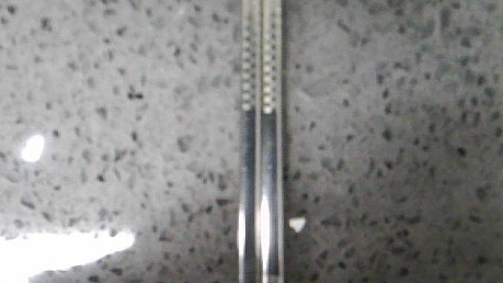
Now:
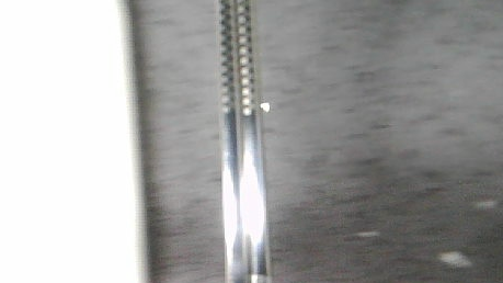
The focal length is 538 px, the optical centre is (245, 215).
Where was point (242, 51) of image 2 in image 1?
moved
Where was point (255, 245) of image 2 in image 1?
moved
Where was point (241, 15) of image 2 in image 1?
moved
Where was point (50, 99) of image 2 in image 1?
out of view
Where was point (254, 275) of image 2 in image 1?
moved
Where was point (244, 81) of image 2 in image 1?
moved
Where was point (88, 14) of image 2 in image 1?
out of view
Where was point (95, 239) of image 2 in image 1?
out of view
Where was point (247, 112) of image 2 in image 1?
moved
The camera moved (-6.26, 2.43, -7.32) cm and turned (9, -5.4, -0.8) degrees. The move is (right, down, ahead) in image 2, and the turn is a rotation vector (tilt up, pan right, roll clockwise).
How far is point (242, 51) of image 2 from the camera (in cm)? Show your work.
Match in image 1: it moved, so can't triangulate
Depth by eye ≈ 10.6 cm
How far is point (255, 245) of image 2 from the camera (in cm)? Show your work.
Match in image 1: it moved, so can't triangulate
Depth by eye ≈ 11.1 cm
